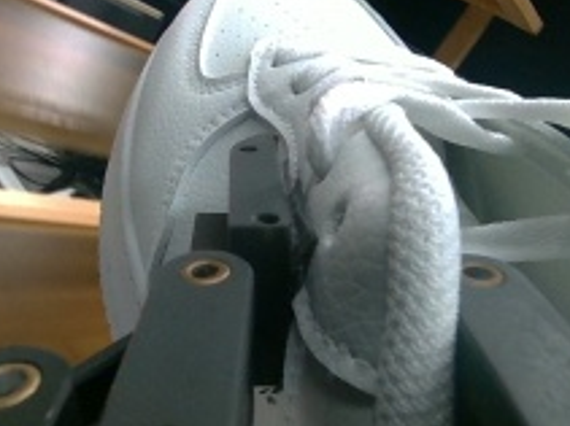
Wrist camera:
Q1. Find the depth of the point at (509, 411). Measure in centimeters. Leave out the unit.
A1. 5.9

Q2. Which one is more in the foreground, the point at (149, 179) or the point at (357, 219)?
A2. point at (357, 219)

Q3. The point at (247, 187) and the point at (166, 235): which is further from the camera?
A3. point at (166, 235)

